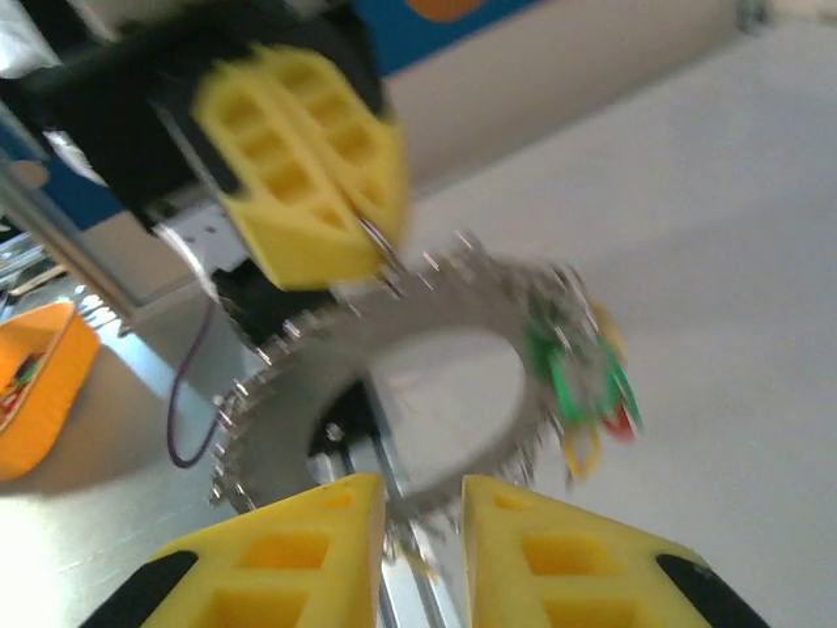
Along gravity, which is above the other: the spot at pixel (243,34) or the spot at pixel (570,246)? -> The spot at pixel (243,34).
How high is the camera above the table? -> ~0.353 m.
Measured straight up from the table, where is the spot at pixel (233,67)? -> ~0.323 m.
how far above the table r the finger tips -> ~0.268 m.
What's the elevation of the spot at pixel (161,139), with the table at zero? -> ~0.311 m.
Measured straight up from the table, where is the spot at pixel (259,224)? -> ~0.298 m.
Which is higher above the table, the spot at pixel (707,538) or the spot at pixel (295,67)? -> The spot at pixel (295,67).
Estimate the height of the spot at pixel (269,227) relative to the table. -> ~0.296 m.
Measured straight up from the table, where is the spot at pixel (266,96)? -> ~0.316 m.
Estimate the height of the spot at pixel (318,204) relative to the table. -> ~0.295 m.
